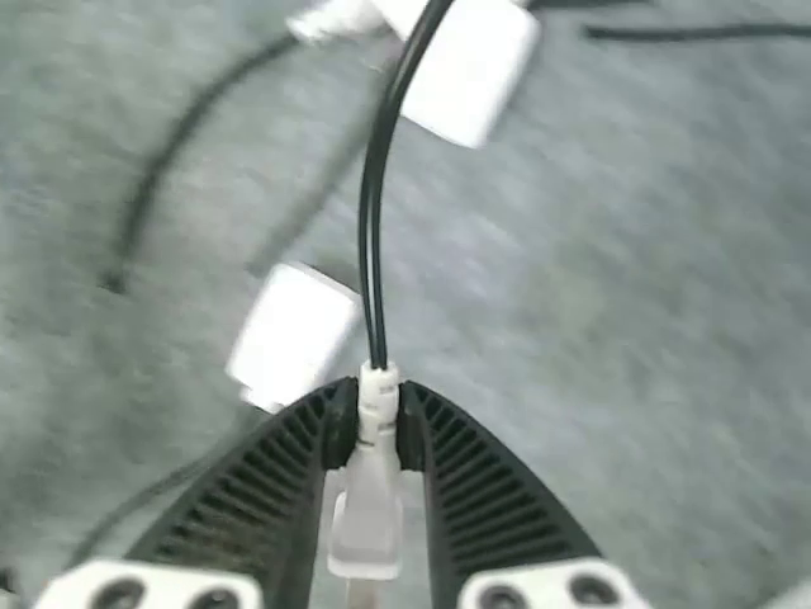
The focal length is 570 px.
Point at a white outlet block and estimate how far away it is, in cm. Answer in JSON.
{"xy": [293, 334], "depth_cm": 22.9}
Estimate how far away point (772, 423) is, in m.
0.229
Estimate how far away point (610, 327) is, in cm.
22.9
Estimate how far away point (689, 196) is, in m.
0.227
